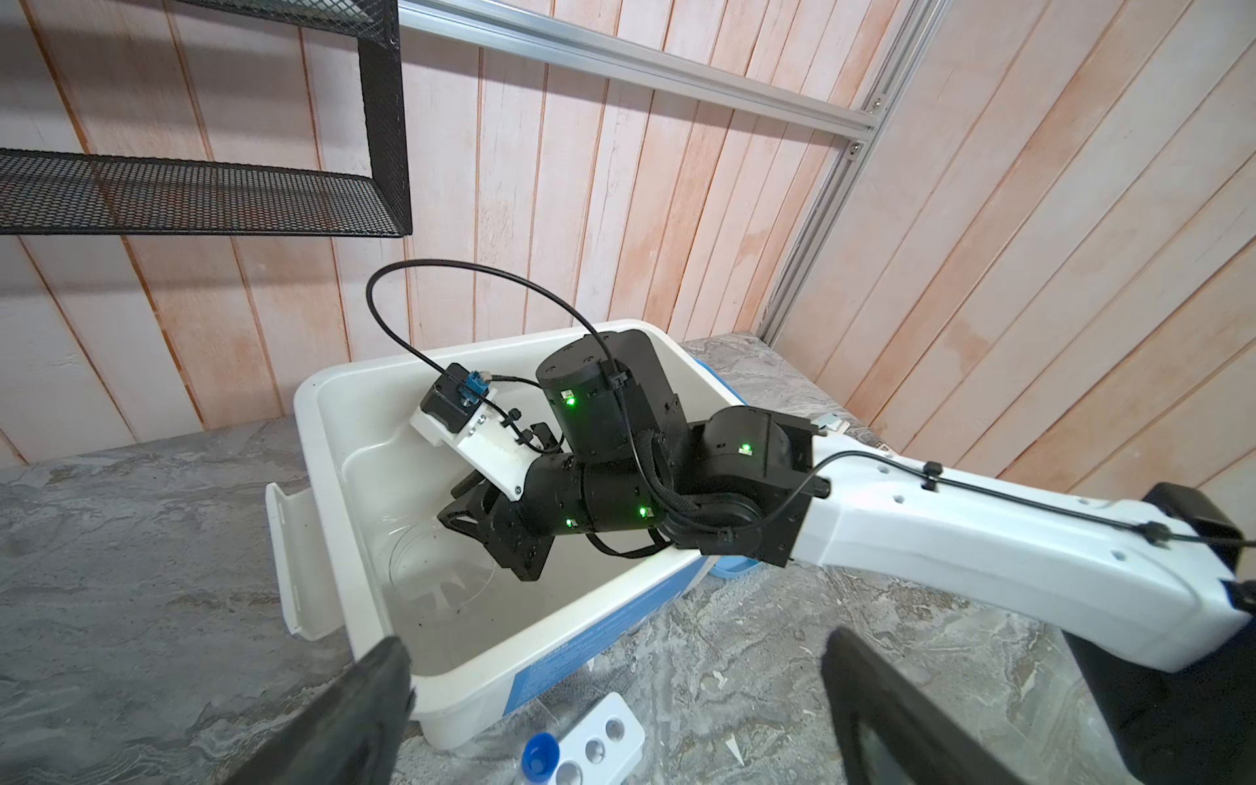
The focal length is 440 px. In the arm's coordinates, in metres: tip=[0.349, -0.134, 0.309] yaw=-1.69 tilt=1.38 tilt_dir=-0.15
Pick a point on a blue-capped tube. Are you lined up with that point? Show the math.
Blue-capped tube: pixel (540, 753)
Where the gripper would land if lowered straight down: below the image
Error right in the image ≈ -0.004 m
Error up in the image ≈ 0.023 m
Image right, in the arm's axes = (cos(yaw), sin(yaw)) = (cos(-1.69), sin(-1.69)) = (-0.119, -0.993)
Image up, in the arm's axes = (-sin(yaw), cos(yaw)) = (0.993, -0.119)
Move = error right * image right + error up * image up = -0.004 * (-0.119, -0.993) + 0.023 * (0.993, -0.119) = (0.023, 0.001) m
New position = tip + move = (0.349, -0.134) + (0.023, 0.001) = (0.372, -0.133) m
Distance to move = sqrt(0.023^2 + 0.001^2) = 0.023 m
Lined up (within 0.02 m)? 0.023 >= 0.02, so no
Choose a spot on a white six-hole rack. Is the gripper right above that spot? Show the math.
White six-hole rack: pixel (604, 738)
Where the gripper would land if lowered straight down: below the image
Error right in the image ≈ 0.046 m
Error up in the image ≈ 0.065 m
Image right, in the arm's axes = (cos(yaw), sin(yaw)) = (cos(-1.69), sin(-1.69)) = (-0.119, -0.993)
Image up, in the arm's axes = (-sin(yaw), cos(yaw)) = (0.993, -0.119)
Move = error right * image right + error up * image up = 0.046 * (-0.119, -0.993) + 0.065 * (0.993, -0.119) = (0.059, -0.053) m
New position = tip + move = (0.349, -0.134) + (0.059, -0.053) = (0.408, -0.187) m
Distance to move = sqrt(0.059^2 + (-0.053)^2) = 0.079 m
Lined up (within 0.02 m)? 0.079 >= 0.02, so no
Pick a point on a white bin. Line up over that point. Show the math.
White bin: pixel (327, 435)
Where the gripper would land if lowered straight down: below the image
Error right in the image ≈ -0.161 m
Error up in the image ≈ 0.171 m
Image right, in the arm's axes = (cos(yaw), sin(yaw)) = (cos(-1.69), sin(-1.69)) = (-0.119, -0.993)
Image up, in the arm's axes = (-sin(yaw), cos(yaw)) = (0.993, -0.119)
Move = error right * image right + error up * image up = -0.161 * (-0.119, -0.993) + 0.171 * (0.993, -0.119) = (0.189, 0.140) m
New position = tip + move = (0.349, -0.134) + (0.189, 0.140) = (0.538, 0.006) m
Distance to move = sqrt(0.189^2 + 0.140^2) = 0.235 m
Already lined up (within 0.02 m)? 0.235 >= 0.02, so no
